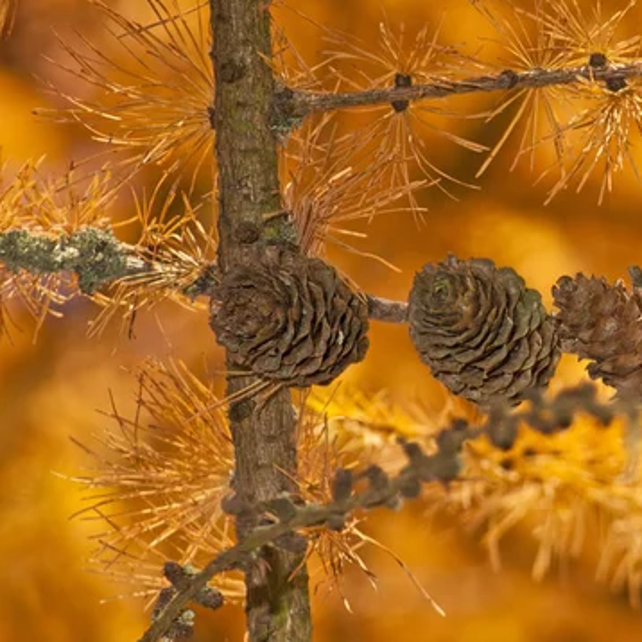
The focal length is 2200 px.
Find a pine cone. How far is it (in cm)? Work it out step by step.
Location: (289, 320)
Edges: (212, 296), (368, 343)
Size in pixels = √((368 − 212)² + (343 − 296)²) = 163 px
Physical size ≈ 3.0 cm
Distance from the camera = focal length × physical size / size in pixels = 2200 × 3.0 / 163 = 40.5 cm
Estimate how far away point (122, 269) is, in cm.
44.2
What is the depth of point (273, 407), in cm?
43.7
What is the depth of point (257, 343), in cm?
40.3
